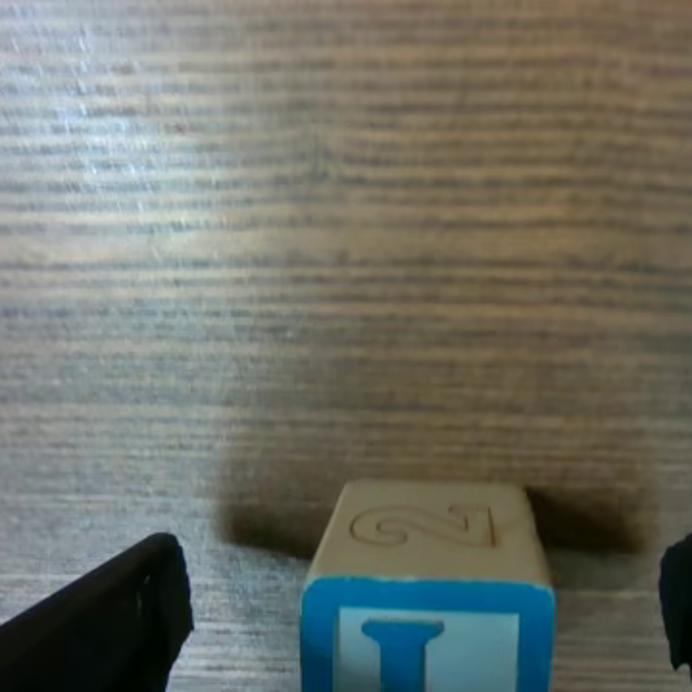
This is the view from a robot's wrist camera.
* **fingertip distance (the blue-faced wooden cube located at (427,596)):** 2.2 cm
